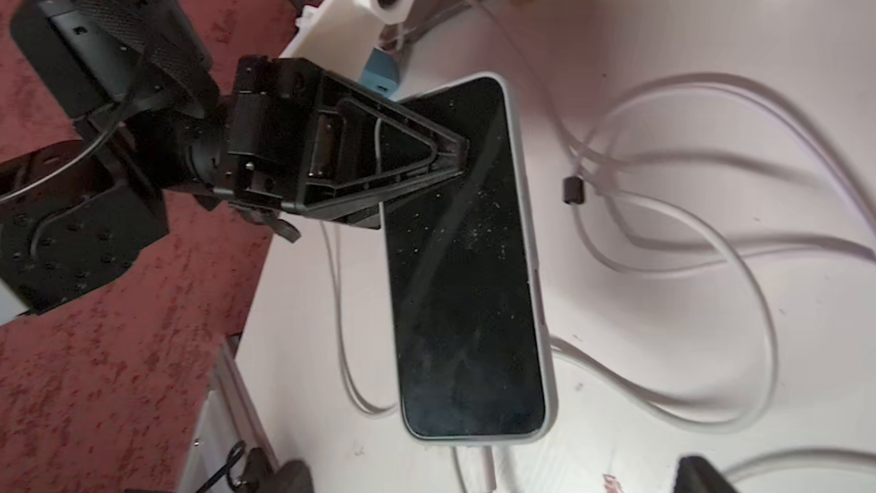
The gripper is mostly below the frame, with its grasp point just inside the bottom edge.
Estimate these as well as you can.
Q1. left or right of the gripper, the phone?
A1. Left

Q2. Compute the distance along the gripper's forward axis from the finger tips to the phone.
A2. 12.9 cm

